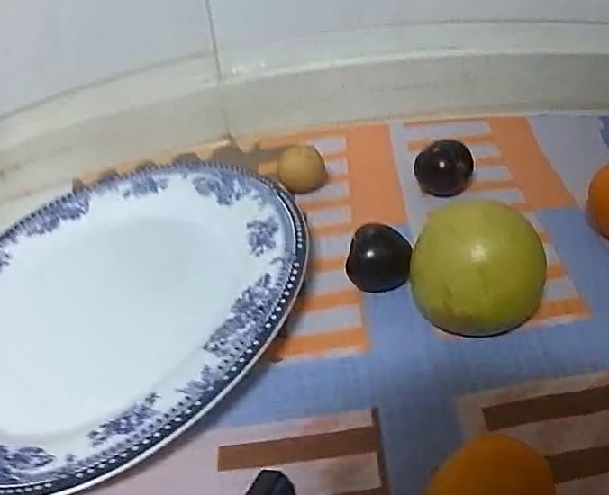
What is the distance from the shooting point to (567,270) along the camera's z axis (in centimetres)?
21.1

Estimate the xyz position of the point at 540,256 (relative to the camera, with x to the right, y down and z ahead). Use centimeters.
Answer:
(8.0, 0.2, 17.9)

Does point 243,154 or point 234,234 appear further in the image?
point 243,154

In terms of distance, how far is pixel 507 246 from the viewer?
0.174 m

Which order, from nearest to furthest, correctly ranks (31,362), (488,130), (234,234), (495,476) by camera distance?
(495,476)
(31,362)
(234,234)
(488,130)

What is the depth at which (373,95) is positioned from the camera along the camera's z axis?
0.353 metres

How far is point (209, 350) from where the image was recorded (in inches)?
7.76

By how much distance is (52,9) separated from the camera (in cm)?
32.8

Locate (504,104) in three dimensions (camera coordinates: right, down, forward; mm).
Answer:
(129, -100, 351)

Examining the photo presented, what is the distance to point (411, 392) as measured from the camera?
176mm

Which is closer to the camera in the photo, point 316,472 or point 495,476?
point 495,476

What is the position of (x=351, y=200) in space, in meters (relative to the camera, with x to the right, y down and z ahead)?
(0.023, -0.024, 0.281)

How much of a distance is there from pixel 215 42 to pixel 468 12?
16.4 centimetres

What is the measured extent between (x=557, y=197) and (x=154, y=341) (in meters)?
0.200

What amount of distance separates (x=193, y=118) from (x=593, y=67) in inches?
10.67

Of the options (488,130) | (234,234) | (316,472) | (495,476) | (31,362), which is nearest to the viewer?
(495,476)

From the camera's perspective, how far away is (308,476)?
158 millimetres

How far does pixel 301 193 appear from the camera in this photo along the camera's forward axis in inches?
11.58

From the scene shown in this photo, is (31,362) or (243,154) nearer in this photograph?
(31,362)

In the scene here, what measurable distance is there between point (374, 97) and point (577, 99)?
0.461 ft

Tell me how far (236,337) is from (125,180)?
17.2cm

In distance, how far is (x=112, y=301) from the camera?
24.6 cm

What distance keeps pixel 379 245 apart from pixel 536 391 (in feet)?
0.267
